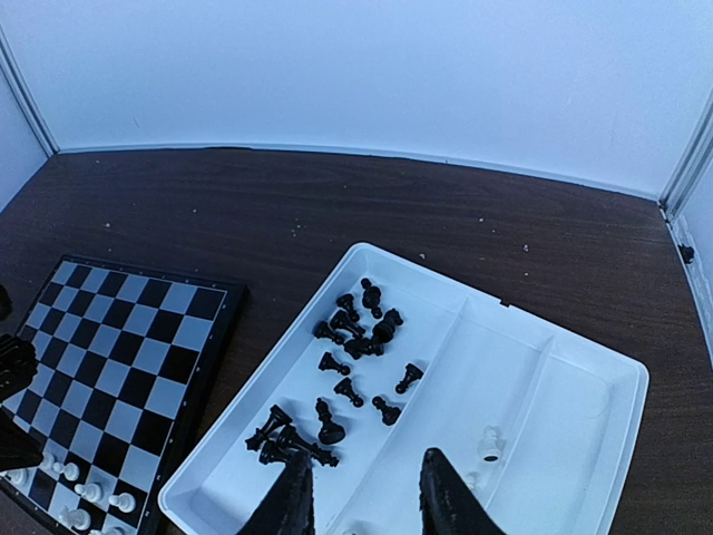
how to center the jaws on the white pawn located at (125, 501)? left or right, up or down, how much

left by 178 millimetres; down by 156 millimetres

Moving forward 100 millimetres along where it's aimed, does the hand stay short of the white pawn located at (125, 501)?

no

Determine whether the white divided tray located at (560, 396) is within 400 millimetres of the end-effector fingertips.

yes

